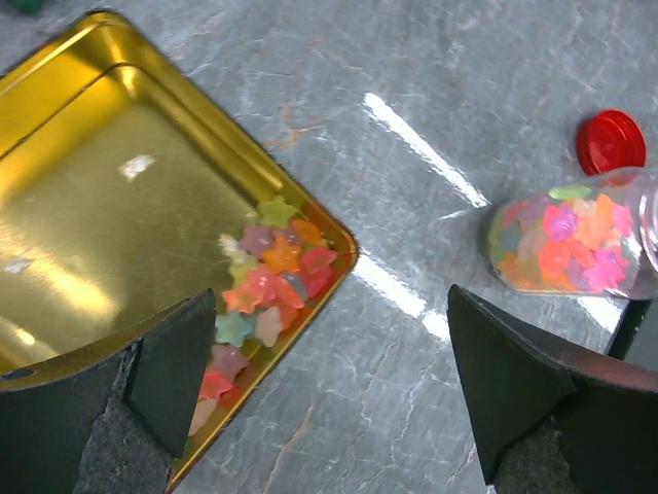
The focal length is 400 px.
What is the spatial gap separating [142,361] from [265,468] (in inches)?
7.04

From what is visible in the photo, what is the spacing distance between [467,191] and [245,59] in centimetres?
17.8

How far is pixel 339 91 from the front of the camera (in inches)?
10.68

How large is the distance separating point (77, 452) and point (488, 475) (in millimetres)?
101

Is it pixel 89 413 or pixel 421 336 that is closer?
pixel 89 413

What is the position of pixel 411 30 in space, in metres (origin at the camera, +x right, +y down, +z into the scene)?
(0.056, -0.159, 0.292)

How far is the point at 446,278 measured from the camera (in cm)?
28.5

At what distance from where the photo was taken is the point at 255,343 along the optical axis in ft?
0.759

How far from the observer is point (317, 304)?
207 mm

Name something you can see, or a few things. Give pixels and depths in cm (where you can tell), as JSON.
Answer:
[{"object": "candies", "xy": [265, 288], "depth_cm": 23.2}, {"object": "gold tin", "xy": [93, 196], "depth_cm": 21.7}, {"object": "clear jar", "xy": [560, 242]}]

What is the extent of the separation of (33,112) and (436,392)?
28.6cm

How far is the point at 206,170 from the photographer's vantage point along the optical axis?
23.6cm

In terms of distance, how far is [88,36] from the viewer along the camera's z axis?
0.182 meters

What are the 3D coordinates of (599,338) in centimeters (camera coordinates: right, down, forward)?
(21.6, 7.3, 32.5)

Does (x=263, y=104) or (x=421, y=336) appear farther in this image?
(x=421, y=336)

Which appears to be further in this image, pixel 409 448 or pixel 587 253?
pixel 409 448

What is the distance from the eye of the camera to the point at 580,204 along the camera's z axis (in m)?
0.234

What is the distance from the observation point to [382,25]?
28.5 cm
